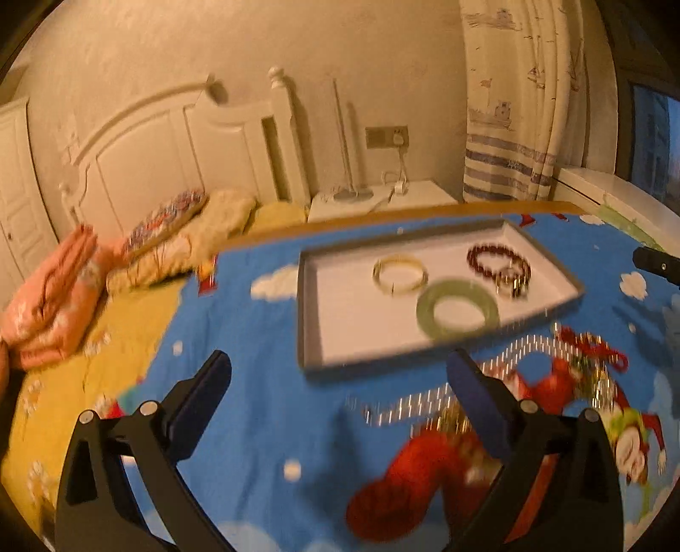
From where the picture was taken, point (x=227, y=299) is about 302 millimeters away.
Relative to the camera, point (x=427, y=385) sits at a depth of 182 millimeters.
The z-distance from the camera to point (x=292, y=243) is 386 millimeters.
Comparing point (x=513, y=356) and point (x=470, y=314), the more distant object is point (x=470, y=314).
